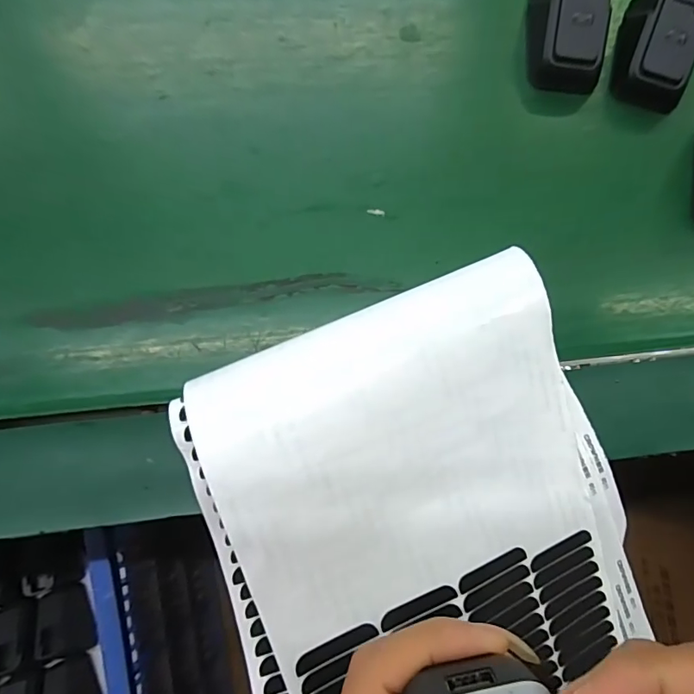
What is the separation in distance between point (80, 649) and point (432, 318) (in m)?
0.518

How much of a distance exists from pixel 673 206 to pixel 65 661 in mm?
672

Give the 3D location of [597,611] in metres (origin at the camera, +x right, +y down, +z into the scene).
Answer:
(0.134, 0.142, 0.227)

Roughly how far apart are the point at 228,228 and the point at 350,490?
0.158 meters

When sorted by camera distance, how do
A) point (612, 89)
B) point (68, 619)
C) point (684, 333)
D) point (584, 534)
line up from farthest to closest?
1. point (68, 619)
2. point (612, 89)
3. point (684, 333)
4. point (584, 534)

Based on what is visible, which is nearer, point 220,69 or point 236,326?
point 236,326

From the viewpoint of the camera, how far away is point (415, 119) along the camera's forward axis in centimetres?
28.4

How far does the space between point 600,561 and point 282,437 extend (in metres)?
0.179

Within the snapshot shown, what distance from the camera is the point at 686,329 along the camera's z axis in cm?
24.8

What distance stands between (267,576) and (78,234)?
2259 mm

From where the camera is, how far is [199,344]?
262 mm

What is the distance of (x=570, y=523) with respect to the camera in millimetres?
224

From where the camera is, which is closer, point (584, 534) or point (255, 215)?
point (584, 534)

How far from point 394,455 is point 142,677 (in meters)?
0.444

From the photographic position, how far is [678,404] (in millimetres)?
238

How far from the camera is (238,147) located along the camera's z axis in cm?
28.6

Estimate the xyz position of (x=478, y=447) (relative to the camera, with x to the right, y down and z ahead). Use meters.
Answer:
(0.062, 0.048, 0.214)

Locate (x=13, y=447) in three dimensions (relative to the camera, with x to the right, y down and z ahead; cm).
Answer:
(-15.7, 5.0, 25.1)

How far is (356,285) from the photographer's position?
26.3 centimetres

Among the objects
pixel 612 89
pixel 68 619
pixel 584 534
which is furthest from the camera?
pixel 68 619

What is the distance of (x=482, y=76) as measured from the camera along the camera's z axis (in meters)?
0.289

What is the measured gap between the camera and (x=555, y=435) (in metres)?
0.224

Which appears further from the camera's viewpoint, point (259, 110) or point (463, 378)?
point (259, 110)
